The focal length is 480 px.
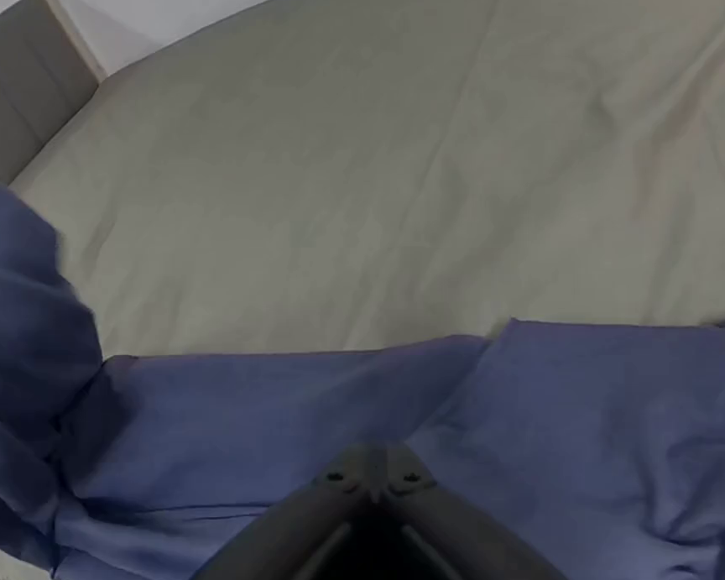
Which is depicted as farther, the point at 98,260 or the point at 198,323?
the point at 98,260

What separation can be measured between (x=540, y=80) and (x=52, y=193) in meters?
0.742

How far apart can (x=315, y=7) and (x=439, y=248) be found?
0.710m

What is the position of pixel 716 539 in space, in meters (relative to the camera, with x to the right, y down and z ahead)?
(0.119, 0.088, 0.120)

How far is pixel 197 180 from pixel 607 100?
408 millimetres

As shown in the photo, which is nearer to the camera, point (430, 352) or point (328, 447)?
point (328, 447)

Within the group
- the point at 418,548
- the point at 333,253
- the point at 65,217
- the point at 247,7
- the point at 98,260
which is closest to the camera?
the point at 418,548

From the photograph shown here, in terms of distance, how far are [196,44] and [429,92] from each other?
30.81 inches

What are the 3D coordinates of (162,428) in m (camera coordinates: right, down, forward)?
(-0.113, 0.080, 0.251)

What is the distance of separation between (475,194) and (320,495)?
270 millimetres

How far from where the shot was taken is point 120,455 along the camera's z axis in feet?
0.792

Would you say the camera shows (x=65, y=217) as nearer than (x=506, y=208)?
No

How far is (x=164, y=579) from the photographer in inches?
7.87

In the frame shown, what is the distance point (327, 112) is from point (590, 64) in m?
0.268

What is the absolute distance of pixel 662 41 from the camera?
14.15 inches

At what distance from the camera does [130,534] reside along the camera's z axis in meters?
0.217

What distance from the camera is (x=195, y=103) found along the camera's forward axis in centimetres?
65.4

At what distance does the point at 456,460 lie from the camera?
0.187 meters

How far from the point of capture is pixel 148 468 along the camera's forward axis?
0.234 m

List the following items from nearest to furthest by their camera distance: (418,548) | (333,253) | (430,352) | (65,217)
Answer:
(418,548), (430,352), (333,253), (65,217)

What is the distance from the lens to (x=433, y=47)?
1.619 feet

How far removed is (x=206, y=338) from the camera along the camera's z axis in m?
0.326

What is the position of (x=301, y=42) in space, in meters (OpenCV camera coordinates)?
(-0.095, -0.378, 0.664)
